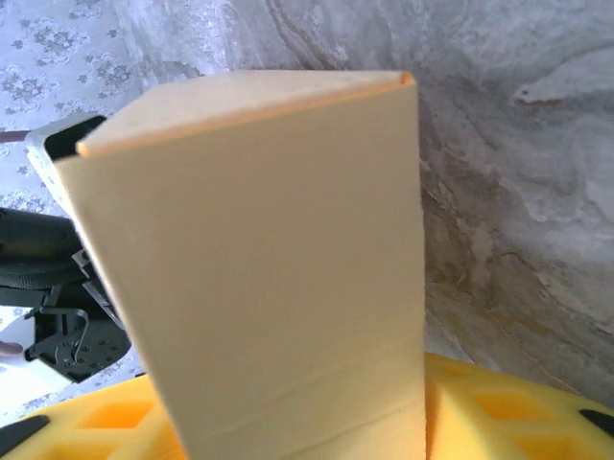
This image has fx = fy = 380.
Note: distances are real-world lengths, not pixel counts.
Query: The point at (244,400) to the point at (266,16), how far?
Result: It comes to 5.3 inches.
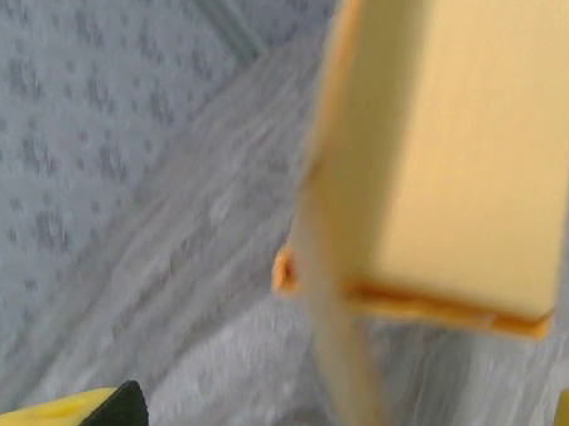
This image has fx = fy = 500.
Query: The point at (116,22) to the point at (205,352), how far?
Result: It comes to 21.2 inches.
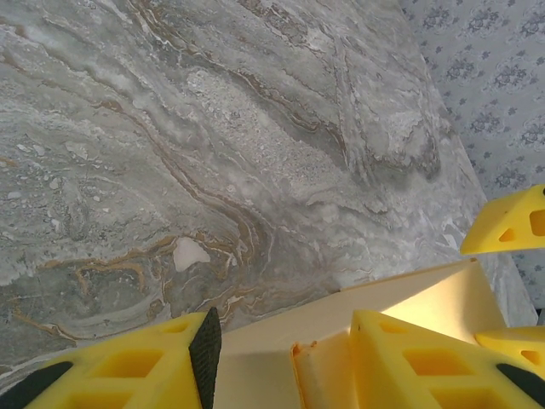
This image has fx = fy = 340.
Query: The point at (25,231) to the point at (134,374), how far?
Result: It comes to 4.2 inches.
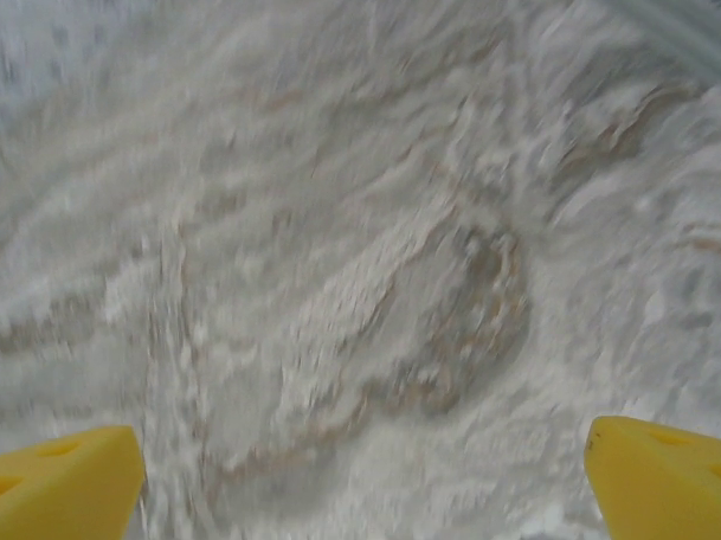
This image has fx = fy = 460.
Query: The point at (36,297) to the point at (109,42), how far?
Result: It comes to 9.2 inches.
